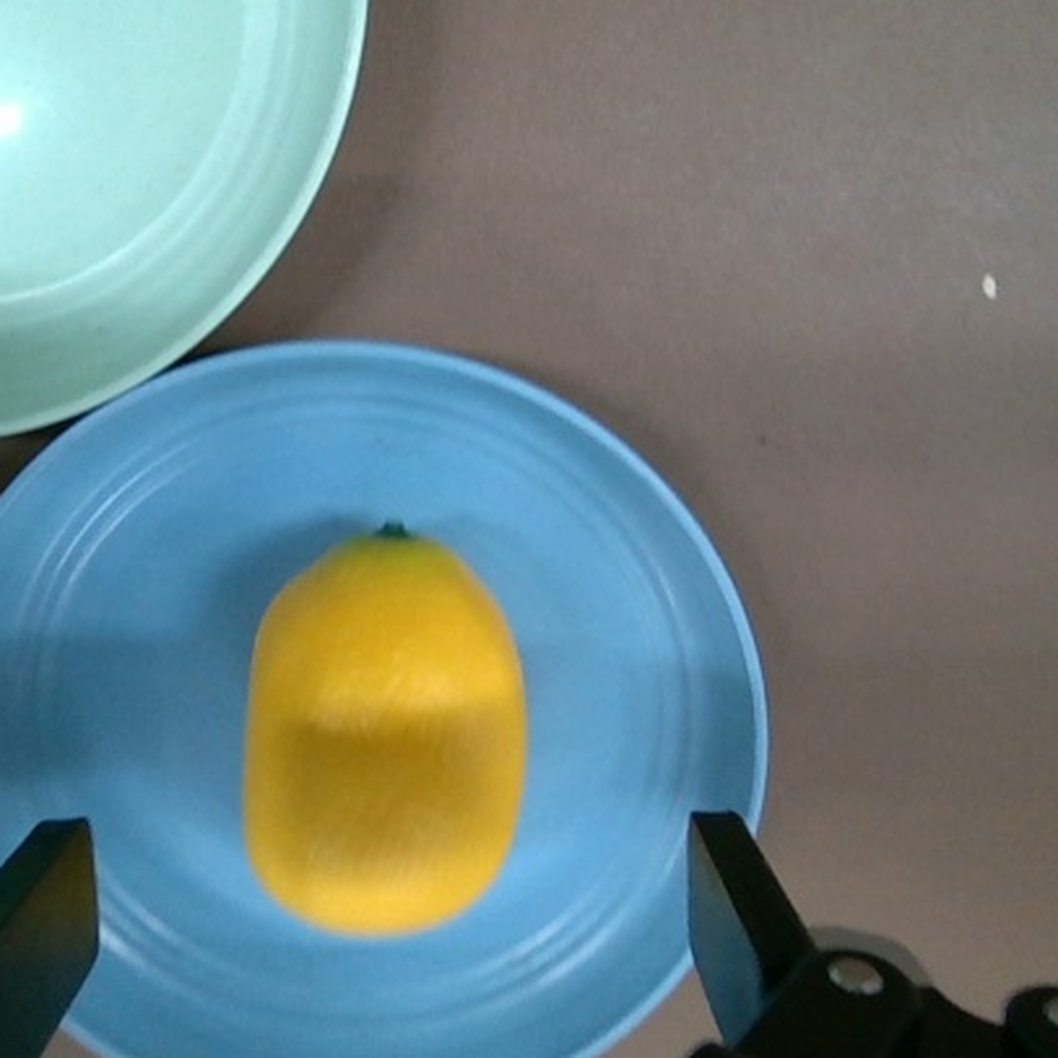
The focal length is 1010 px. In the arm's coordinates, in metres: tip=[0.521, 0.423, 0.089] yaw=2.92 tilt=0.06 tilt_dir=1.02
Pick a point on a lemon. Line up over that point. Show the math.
Lemon: pixel (386, 734)
Where the gripper would land: (404, 750)
Offset right in the image ≈ -0.003 m
Offset up in the image ≈ 0.003 m
Image right, in the arm's axes = (cos(yaw), sin(yaw)) = (cos(2.92), sin(2.92)) = (-0.976, 0.220)
Image up, in the arm's axes = (-sin(yaw), cos(yaw)) = (-0.220, -0.976)
Move = offset right * image right + offset up * image up = -0.003 * (-0.976, 0.220) + 0.003 * (-0.220, -0.976) = (0.002, -0.004) m
Target = tip + move = (0.521, 0.423) + (0.002, -0.004) = (0.523, 0.419) m
Distance to move = sqrt(0.002^2 + (-0.004)^2) = 0.004 m
Lined up already (within 0.02 m)? 0.004 < 0.02, so yes
